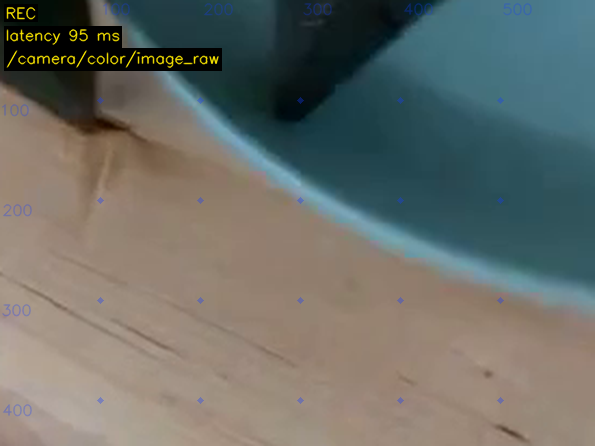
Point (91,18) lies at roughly 95 mm from the camera.
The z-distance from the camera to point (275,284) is 101 mm.
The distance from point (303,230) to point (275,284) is 9 mm.
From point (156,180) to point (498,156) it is 50 mm.
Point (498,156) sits 103 mm from the camera.
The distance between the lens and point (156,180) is 104 mm.
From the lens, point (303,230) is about 103 mm away.
